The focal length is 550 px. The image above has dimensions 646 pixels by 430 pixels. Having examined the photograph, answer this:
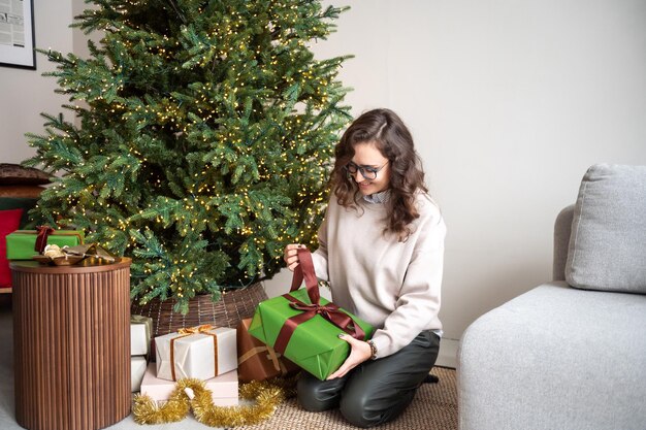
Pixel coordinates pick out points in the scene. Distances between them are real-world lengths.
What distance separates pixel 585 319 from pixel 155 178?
175cm

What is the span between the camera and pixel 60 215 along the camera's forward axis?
2.23 metres

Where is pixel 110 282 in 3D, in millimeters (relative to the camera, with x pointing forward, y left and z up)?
(1691, 656, -208)

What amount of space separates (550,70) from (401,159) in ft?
3.33

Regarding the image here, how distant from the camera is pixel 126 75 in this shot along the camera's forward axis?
212cm

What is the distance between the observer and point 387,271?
1919mm

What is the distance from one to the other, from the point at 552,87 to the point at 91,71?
1.90 metres

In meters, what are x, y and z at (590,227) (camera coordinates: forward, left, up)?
(1.73, -0.85, -0.04)

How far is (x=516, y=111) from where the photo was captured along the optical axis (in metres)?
2.48

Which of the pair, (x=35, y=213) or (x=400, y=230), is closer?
(x=400, y=230)

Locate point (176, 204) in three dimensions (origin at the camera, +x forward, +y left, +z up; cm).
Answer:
(203, 54, 4)

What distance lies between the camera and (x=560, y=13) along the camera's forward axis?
7.79 ft

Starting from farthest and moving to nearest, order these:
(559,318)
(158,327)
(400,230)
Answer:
(158,327)
(400,230)
(559,318)

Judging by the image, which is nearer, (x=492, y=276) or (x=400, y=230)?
(x=400, y=230)

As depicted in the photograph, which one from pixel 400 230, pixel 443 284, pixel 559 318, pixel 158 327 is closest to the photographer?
pixel 559 318

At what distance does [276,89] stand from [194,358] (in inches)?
45.0

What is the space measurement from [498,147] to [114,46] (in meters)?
1.70

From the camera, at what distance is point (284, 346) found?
171cm

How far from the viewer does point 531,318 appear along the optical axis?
1.39 meters

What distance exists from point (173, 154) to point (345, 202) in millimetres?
717

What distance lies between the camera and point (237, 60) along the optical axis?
2107 millimetres

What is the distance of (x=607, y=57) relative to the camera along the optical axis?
2.30 meters

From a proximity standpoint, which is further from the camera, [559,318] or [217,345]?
[217,345]
